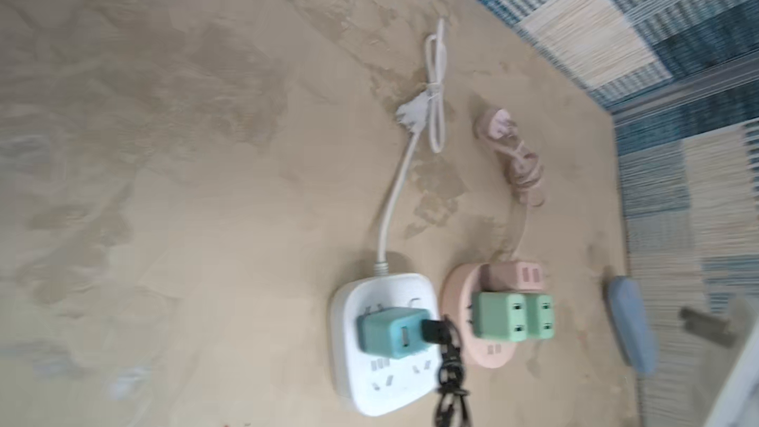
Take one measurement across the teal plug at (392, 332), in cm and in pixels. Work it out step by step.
True size ~ 4.5 cm
Edge pixels: (359, 332), (421, 332)
Apparent size = 421 - 359 = 62 px
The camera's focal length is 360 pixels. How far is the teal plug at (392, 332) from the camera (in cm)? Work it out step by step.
Depth = focal length * true size / apparent size = 360 * 4.5 / 62 = 26.1 cm
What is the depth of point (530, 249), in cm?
48.5
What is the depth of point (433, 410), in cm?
34.4
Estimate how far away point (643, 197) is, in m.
0.711
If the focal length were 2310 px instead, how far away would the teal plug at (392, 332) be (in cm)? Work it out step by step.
Depth = focal length * true size / apparent size = 2310 * 4.5 / 62 = 167.7 cm
